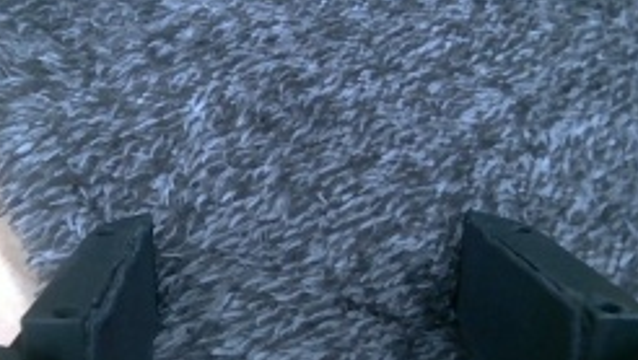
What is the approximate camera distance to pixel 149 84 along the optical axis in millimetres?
109

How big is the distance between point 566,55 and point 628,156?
2.9 centimetres

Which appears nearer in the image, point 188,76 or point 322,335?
point 322,335

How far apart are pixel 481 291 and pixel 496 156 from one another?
3.2cm

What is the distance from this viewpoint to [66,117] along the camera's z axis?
0.332 ft

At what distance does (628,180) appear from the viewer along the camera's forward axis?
0.361 ft

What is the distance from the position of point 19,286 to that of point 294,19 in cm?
8.0

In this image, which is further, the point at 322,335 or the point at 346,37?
the point at 346,37

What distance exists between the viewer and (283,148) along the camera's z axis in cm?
10.4

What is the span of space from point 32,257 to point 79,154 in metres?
0.020

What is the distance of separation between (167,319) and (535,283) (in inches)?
2.11

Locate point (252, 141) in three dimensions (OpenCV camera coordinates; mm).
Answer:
(-12, -7, 104)

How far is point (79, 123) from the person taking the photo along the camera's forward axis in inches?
3.97

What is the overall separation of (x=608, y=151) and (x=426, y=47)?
0.135ft

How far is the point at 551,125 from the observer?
11.6 cm

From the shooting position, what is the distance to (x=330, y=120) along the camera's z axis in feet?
0.358

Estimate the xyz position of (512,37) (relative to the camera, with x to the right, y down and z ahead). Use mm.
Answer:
(42, -31, 132)

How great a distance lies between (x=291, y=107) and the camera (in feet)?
0.361

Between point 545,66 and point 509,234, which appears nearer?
point 509,234

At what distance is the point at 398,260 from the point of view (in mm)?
96

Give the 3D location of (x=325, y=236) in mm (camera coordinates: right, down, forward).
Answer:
(1, 10, 96)
